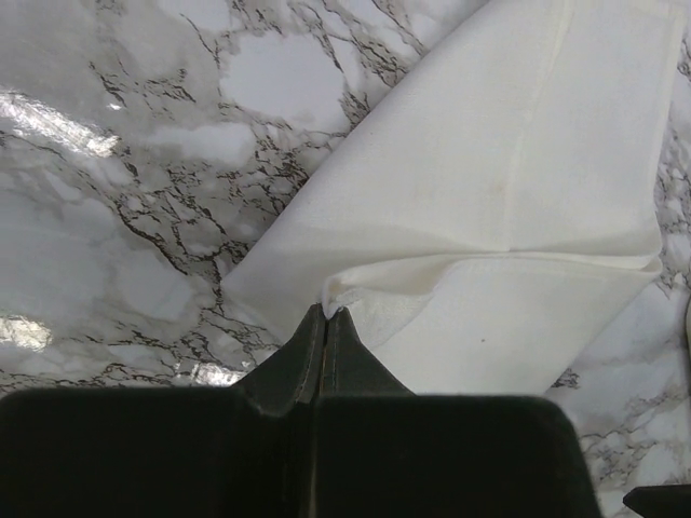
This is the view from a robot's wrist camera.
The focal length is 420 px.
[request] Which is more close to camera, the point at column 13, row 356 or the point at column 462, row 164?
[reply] the point at column 13, row 356
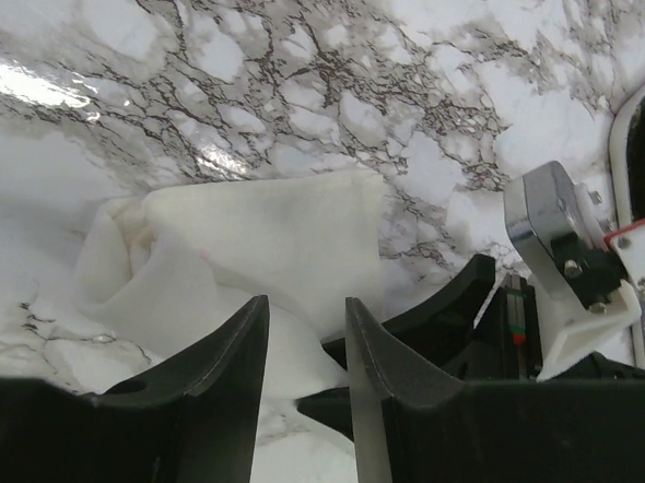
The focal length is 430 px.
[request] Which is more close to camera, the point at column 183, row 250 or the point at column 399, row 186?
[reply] the point at column 183, row 250
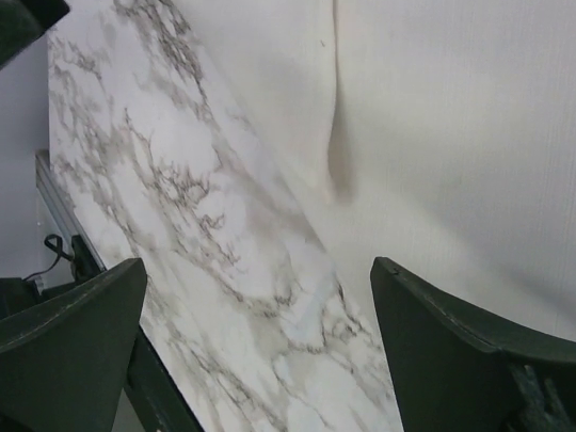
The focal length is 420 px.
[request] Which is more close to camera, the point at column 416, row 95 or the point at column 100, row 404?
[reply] the point at column 100, row 404
